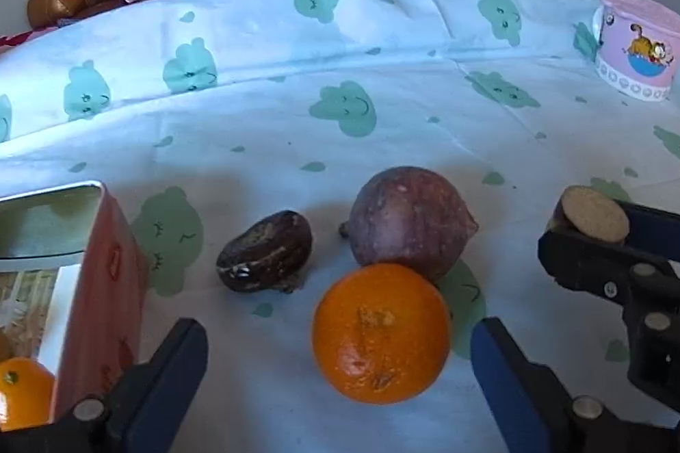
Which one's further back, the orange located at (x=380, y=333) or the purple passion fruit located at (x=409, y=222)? The purple passion fruit, it's more distant.
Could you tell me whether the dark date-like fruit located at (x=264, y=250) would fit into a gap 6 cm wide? yes
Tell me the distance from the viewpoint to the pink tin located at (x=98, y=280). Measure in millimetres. Depth: 129 mm.
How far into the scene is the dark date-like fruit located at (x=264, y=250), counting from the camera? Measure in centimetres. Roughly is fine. Somewhere near 16 cm.
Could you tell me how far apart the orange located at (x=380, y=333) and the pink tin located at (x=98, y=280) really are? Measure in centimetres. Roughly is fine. About 10 cm.
